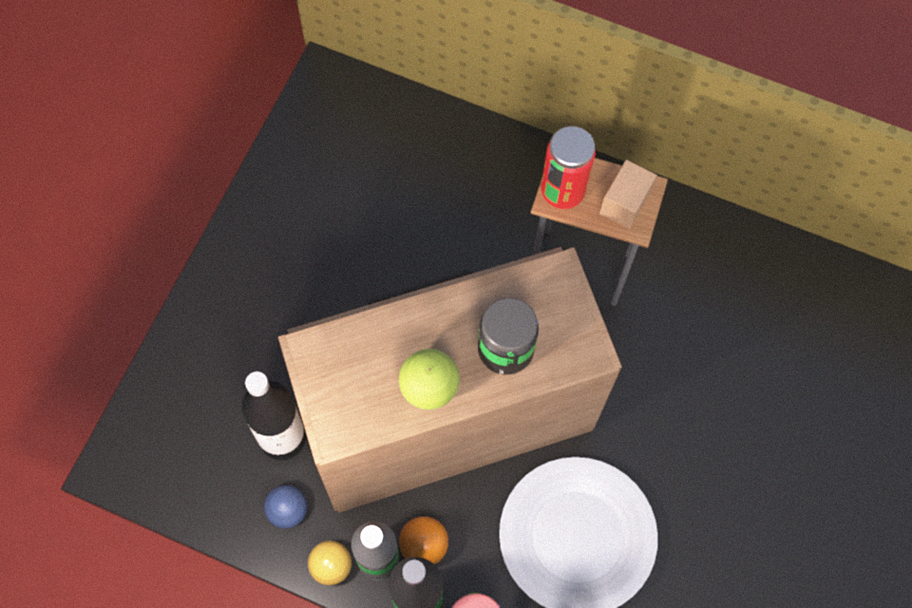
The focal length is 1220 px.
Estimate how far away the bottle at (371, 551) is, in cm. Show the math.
Real size ≈ 6.1 cm
Edge pixels: (355, 557), (396, 544)
Size in pixels = sqrt((396 - 355)^2 + (557 - 544)^2) = 43 px
Depth = focal length * real size / size in pixels = 1220 * 6.1 / 43 = 173.1 cm
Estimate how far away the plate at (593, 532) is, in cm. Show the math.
Real size ≈ 24.6 cm
Edge pixels: (500, 532), (656, 532)
Size in pixels = 656 - 500 = 156 px
Depth = focal length * real size / size in pixels = 1220 * 24.6 / 156 = 192.4 cm
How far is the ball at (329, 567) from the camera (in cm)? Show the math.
Real size ≈ 6.5 cm
Edge pixels: (329, 541), (329, 584)
Size in pixels = 584 - 541 = 43 px
Depth = focal length * real size / size in pixels = 1220 * 6.5 / 43 = 184.4 cm
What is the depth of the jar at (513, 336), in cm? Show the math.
Real size ≈ 7.4 cm
Edge pixels: (479, 332), (536, 340)
Size in pixels = sqrt((536 - 479)^2 + (340 - 332)^2) = 58 px
Depth = focal length * real size / size in pixels = 1220 * 7.4 / 58 = 155.7 cm
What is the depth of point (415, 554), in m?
1.850
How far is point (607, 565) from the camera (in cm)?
190.4
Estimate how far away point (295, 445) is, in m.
1.920
